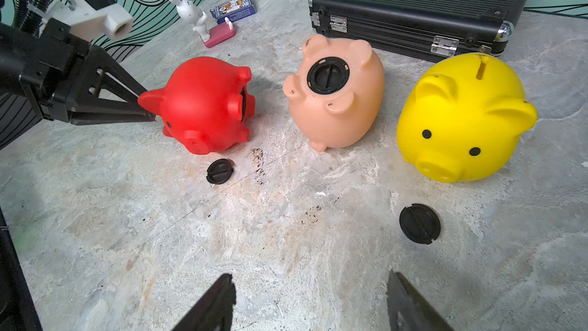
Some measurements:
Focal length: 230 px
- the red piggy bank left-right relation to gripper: Left.
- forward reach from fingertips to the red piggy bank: 0.188 m.
